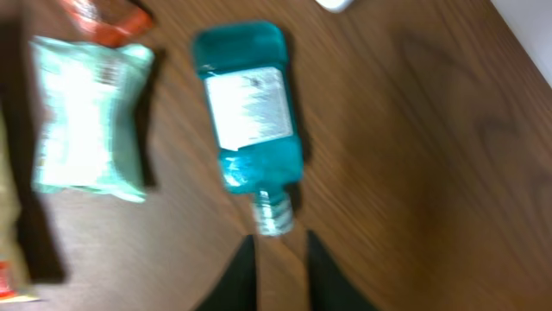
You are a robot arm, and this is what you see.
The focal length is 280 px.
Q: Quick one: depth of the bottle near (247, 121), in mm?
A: 219
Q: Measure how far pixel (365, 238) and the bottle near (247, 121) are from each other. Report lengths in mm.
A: 169
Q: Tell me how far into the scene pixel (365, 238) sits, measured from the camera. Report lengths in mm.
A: 281
